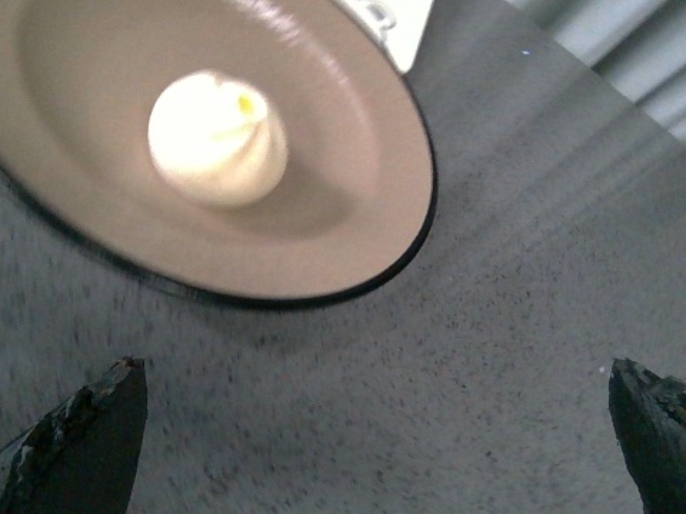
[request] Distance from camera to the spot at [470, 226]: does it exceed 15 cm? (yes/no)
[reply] Yes.
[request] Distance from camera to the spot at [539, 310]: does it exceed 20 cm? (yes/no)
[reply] Yes.
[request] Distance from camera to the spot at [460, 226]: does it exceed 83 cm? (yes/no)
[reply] No.
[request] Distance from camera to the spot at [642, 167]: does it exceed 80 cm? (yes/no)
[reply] No.
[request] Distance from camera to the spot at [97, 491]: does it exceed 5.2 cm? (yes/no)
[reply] Yes.
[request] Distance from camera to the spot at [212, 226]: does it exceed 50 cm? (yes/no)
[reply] No.
